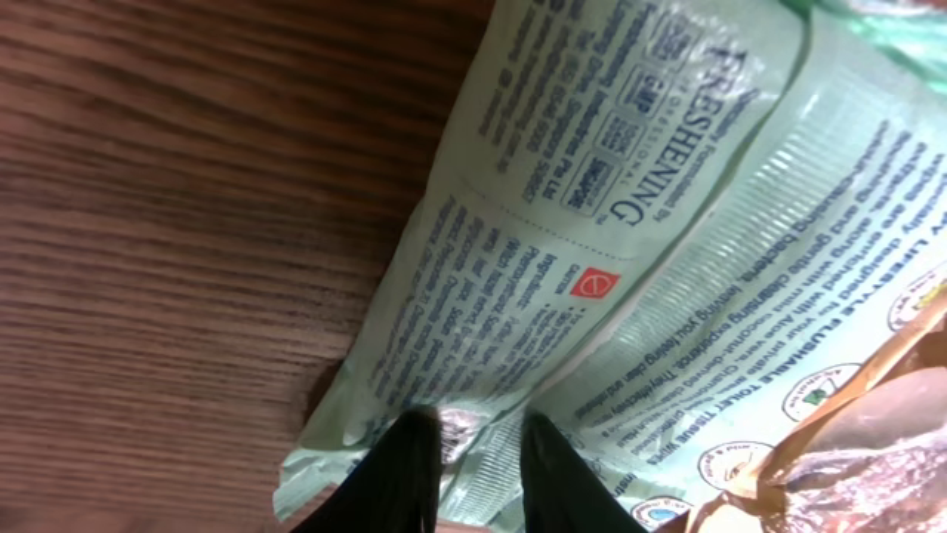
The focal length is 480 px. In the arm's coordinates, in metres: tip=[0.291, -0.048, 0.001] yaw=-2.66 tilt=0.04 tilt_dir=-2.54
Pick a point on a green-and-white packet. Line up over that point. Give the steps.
Green-and-white packet: at (672, 250)
Going straight down, the gripper lands at: (470, 437)
Error right in the image ≈ 0.029 m
Error up in the image ≈ 0.043 m
Image right, in the arm's axes = (cos(yaw), sin(yaw)) = (cos(-2.66), sin(-2.66)) = (-0.886, -0.463)
Image up, in the arm's axes = (-sin(yaw), cos(yaw)) = (0.463, -0.886)
Move = error right · image right + error up · image up = 0.029 · (-0.886, -0.463) + 0.043 · (0.463, -0.886) = (-0.006, -0.052) m
Goal = tip + move = (0.291, -0.048) + (-0.006, -0.052) = (0.285, -0.100) m
Distance to move = √((-0.006)² + (-0.052)²) = 0.052 m
Lined up to begin with (within 0.02 m)? 0.052 ≥ 0.02, so no
